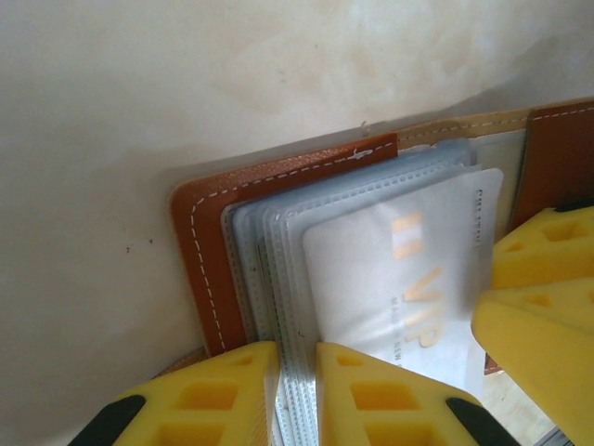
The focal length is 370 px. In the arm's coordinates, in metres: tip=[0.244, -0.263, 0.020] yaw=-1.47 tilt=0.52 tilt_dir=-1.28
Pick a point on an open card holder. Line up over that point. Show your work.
Open card holder: at (200, 251)
Where the gripper would land: (294, 359)
Error right in the image ≈ -0.020 m
Error up in the image ≈ 0.033 m
Image right, in the arm's axes = (cos(yaw), sin(yaw)) = (cos(-1.47), sin(-1.47)) = (0.101, -0.995)
Image up, in the arm's axes = (-sin(yaw), cos(yaw)) = (0.995, 0.101)
Move = error right · image right + error up · image up = -0.020 · (0.101, -0.995) + 0.033 · (0.995, 0.101) = (0.031, 0.023) m
Target = tip + move = (0.244, -0.263) + (0.031, 0.023) = (0.275, -0.240) m
Distance to move = √(0.031² + 0.023²) = 0.039 m
Lined up before moving (within 0.02 m)? 0.039 ≥ 0.02, so no
